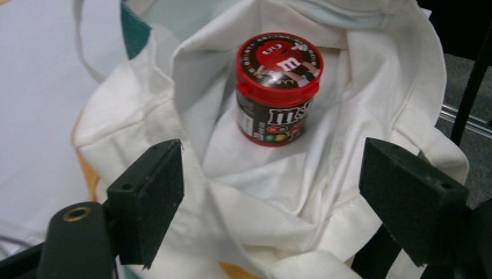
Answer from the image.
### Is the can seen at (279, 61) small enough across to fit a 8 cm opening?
yep

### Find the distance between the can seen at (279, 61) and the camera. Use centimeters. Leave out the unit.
17.8

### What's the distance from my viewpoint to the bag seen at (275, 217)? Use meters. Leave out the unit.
0.143

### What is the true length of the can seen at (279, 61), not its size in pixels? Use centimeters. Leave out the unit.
9.2

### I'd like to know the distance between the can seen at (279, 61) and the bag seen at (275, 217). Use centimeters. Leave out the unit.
10.6

